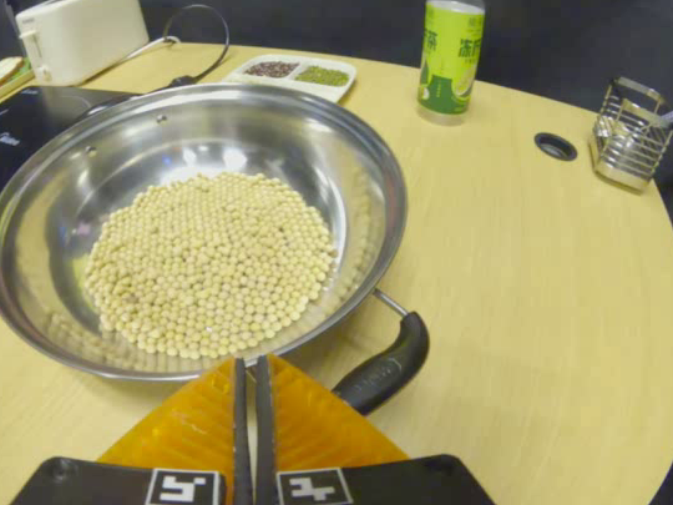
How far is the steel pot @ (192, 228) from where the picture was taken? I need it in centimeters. Its depth is about 29.1 cm.
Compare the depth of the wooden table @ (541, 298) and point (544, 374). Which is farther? The wooden table @ (541, 298) is farther.
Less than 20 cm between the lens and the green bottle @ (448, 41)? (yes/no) No.
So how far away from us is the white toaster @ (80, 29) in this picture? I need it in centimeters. About 42.7 cm from the camera.
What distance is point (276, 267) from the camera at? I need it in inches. About 10.8 in.
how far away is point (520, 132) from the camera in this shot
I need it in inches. Roughly 17.0 in from the viewpoint.
